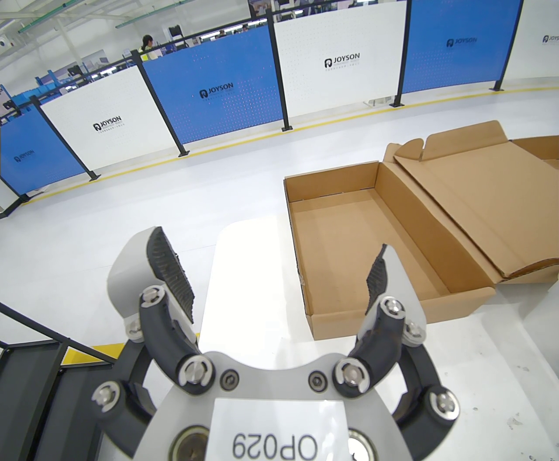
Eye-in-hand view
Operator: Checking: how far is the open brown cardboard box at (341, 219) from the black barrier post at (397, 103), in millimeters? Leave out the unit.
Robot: 2894
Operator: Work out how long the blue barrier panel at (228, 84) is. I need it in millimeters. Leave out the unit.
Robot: 1294
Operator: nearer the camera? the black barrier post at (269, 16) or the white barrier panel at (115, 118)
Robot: black barrier post
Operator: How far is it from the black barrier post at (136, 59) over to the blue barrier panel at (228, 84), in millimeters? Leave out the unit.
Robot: 952
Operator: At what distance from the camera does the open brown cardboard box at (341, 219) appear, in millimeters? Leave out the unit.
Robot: 423
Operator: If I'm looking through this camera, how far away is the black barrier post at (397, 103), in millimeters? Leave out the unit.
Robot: 2432
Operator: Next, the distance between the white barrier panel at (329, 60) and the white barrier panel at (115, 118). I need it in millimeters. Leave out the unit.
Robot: 2508
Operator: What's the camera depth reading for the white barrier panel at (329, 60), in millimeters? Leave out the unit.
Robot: 2145
